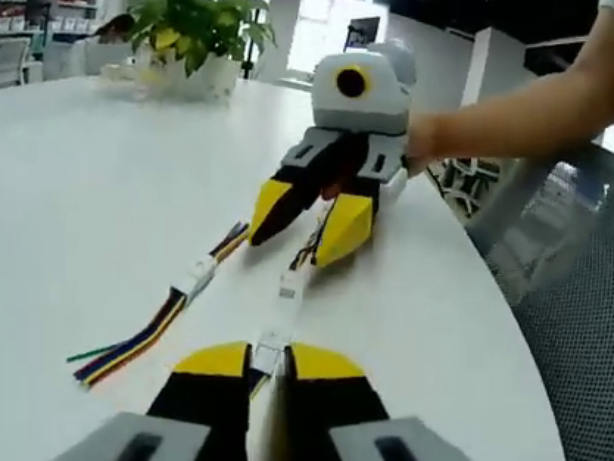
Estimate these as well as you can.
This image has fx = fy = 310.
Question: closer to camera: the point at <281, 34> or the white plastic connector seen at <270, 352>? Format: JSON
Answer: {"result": "white plastic connector seen at <270, 352>"}

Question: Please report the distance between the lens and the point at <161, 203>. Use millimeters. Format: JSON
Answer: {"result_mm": 226}

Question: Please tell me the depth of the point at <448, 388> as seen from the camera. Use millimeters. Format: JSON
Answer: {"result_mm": 137}

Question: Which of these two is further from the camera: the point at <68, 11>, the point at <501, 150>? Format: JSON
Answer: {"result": "point at <68, 11>"}

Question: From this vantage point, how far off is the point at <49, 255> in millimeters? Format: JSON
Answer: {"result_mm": 137}

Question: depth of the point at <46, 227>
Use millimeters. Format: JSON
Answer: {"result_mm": 156}

